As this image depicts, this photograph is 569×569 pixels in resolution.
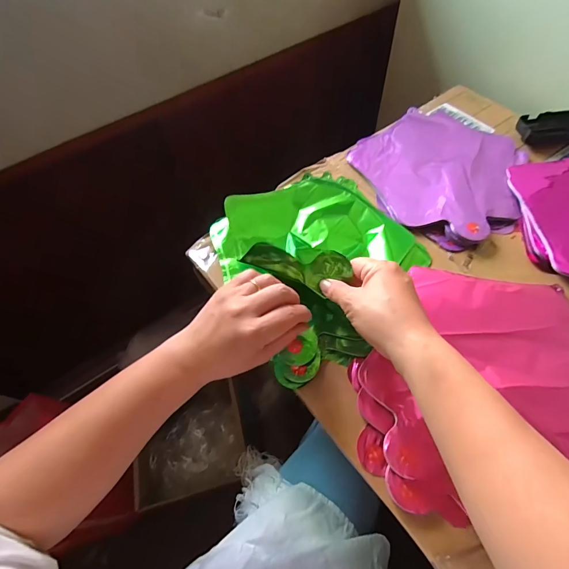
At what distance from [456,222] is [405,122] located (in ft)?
0.736

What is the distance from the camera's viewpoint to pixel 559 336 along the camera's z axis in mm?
356

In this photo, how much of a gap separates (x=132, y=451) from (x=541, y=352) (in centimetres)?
41.5

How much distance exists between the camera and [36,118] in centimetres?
94.8

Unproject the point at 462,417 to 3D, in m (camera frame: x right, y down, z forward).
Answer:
(0.116, 0.087, 0.219)

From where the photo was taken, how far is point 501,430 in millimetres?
206

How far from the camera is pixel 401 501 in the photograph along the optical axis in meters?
0.288

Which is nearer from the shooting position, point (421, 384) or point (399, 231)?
point (421, 384)

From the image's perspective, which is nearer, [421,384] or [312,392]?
[421,384]

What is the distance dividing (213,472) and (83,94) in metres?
1.203

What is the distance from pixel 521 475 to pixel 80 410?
0.324 metres

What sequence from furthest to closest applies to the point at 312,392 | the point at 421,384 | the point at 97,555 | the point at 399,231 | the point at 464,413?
the point at 97,555 → the point at 399,231 → the point at 312,392 → the point at 421,384 → the point at 464,413

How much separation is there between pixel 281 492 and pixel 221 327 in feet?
1.039

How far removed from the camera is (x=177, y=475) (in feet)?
2.467

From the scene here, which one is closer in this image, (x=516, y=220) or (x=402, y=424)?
(x=402, y=424)

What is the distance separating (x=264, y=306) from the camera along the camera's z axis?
0.959 ft

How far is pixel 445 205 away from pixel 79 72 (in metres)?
1.202

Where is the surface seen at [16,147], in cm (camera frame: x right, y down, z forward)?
(-73.4, -37.5, 91.7)

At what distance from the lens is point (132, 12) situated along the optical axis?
1.048 meters

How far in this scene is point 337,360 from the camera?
1.176 feet

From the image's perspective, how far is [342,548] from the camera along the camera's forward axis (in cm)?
41.6

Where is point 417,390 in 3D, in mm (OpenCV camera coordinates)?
(98, 77, 245)

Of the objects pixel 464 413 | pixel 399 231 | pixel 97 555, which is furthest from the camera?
pixel 97 555
